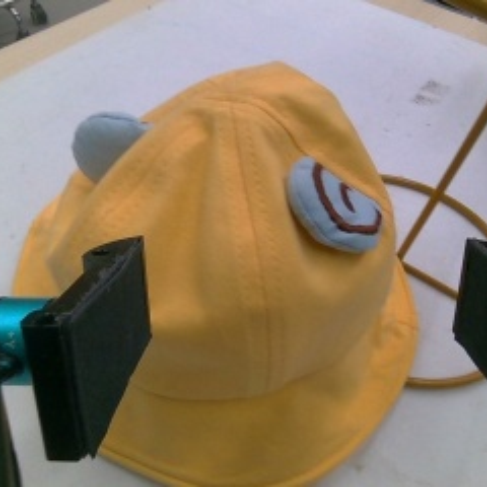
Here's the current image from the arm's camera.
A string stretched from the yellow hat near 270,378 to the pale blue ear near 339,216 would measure 7 cm.
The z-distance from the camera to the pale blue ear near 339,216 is 16 cm.
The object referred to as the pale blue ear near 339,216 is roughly 4 cm long.
